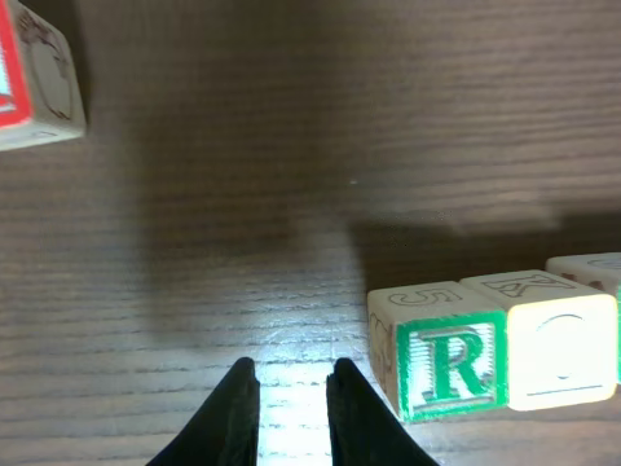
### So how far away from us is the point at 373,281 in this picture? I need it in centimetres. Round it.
14 centimetres

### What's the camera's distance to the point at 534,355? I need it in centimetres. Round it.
11 centimetres

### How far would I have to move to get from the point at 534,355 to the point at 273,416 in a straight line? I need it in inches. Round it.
3 inches

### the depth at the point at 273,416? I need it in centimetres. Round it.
14 centimetres

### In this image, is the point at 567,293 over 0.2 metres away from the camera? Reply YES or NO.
NO

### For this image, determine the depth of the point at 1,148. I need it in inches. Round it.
5 inches

